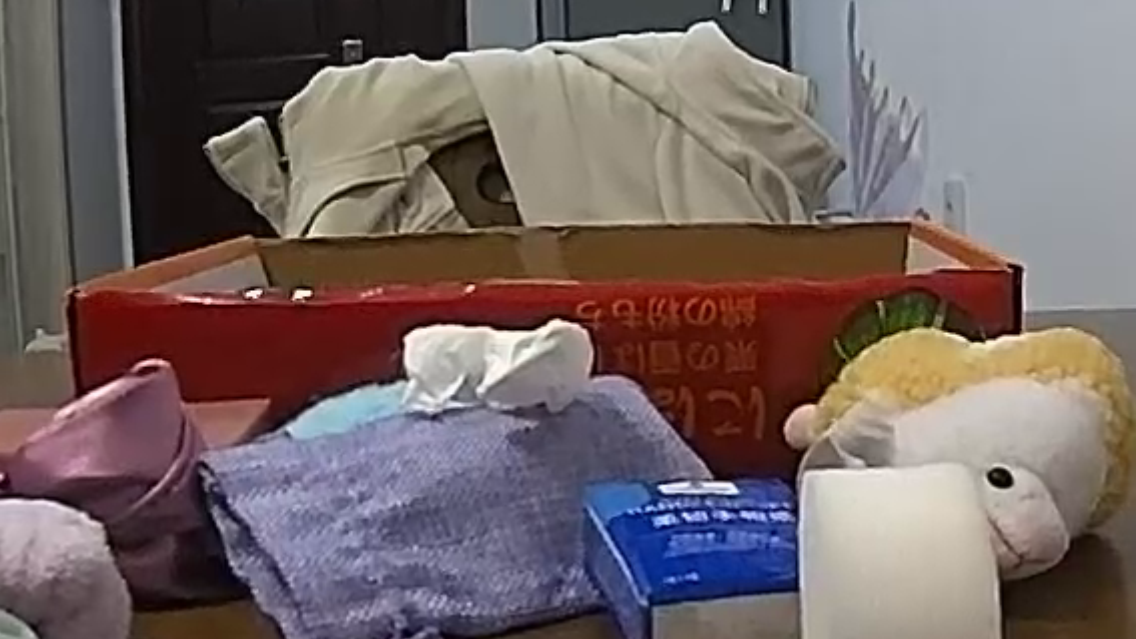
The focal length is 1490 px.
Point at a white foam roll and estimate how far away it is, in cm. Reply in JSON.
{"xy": [888, 547], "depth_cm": 24.8}
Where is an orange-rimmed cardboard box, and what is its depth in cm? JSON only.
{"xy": [722, 321], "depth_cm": 48.1}
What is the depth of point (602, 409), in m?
0.41
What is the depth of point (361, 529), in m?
0.36
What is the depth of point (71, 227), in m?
4.27
